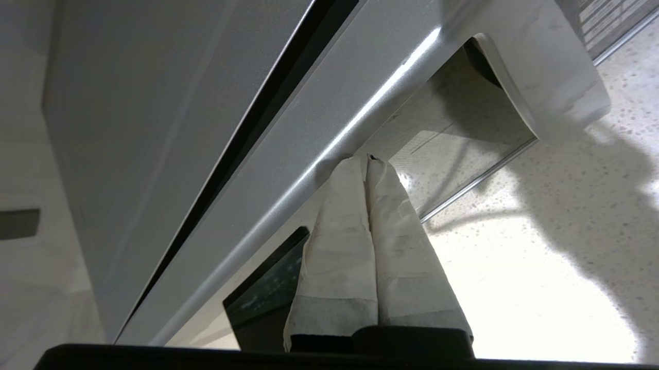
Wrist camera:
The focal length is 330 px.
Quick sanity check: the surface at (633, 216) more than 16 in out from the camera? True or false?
false
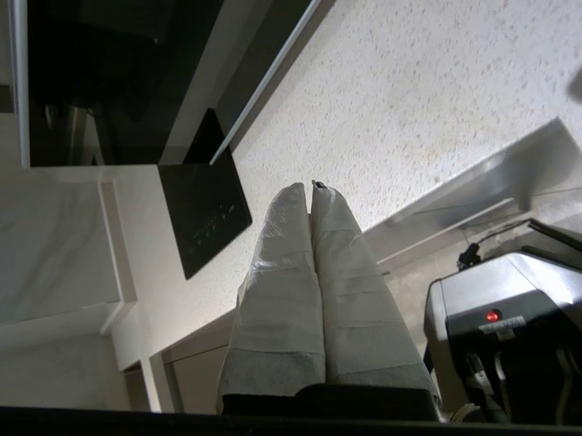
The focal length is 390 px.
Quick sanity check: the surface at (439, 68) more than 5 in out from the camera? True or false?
true
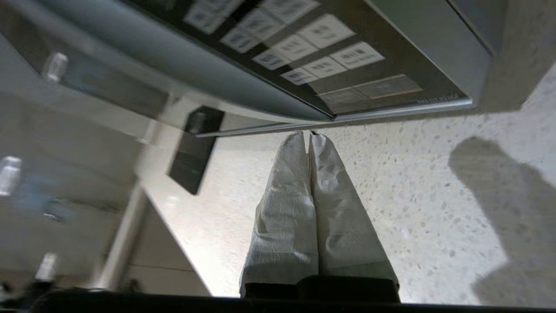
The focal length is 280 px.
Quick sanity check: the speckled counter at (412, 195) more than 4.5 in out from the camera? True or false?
true
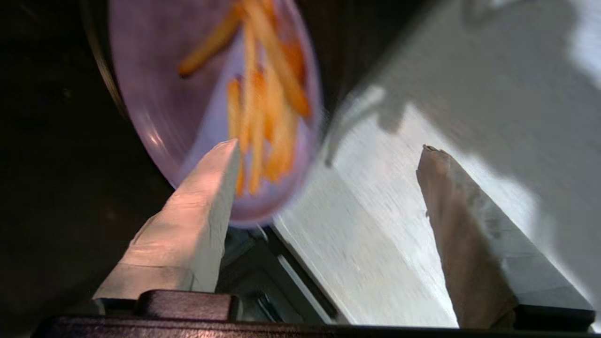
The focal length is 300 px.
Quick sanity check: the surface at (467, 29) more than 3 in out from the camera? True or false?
true
